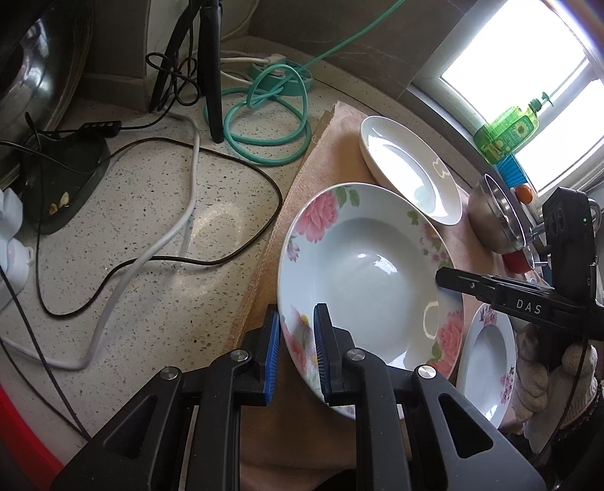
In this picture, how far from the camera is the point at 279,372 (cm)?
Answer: 14.1
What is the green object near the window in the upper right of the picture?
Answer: It is a green plastic bottle with a pump top.
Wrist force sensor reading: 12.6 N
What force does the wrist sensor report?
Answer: 12.6 N
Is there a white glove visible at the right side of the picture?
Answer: Yes, a white glove is visible there.
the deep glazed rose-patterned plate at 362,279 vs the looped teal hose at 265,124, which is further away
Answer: looped teal hose
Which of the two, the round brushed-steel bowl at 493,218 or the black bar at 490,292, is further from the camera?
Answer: round brushed-steel bowl
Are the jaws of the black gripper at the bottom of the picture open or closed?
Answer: The jaws are open, with a gap between them.
